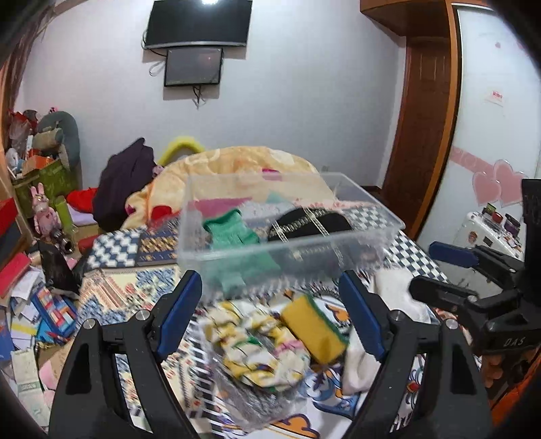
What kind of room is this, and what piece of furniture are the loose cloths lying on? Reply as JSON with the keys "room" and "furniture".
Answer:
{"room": "bedroom", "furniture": "bed"}
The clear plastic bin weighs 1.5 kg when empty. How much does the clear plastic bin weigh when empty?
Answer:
The clear plastic bin weighs 1.5 kg when empty.
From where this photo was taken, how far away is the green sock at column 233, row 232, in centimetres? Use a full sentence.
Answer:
From the lens, the green sock at column 233, row 232 is about 25.4 centimetres away.
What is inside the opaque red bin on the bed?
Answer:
The bin is clear, not red; it holds cloth items.
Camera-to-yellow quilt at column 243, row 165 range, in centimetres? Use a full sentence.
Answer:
The depth of the yellow quilt at column 243, row 165 is 81.0 centimetres.
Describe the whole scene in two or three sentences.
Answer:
A clear plastic bin holding a few cloth items stands on a bed with a patterned cover, and a yellow object and several loose cloths lie in front of it. Black gripper parts reach in from the lower left and right. Behind the bed are a pale wall with a dark screen, an open brown door and a cluttered area on the left.
